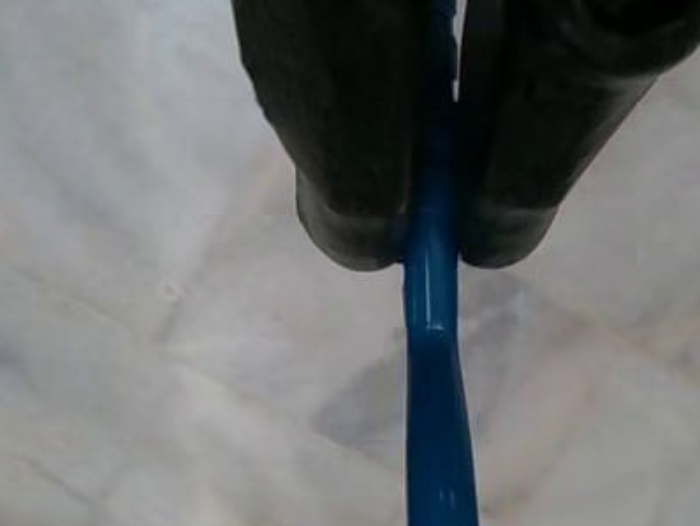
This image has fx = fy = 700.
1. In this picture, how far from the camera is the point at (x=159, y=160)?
696 millimetres
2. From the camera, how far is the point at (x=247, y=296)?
723 millimetres
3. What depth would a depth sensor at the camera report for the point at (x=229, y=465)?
759 millimetres
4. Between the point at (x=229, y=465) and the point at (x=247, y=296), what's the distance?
188 millimetres
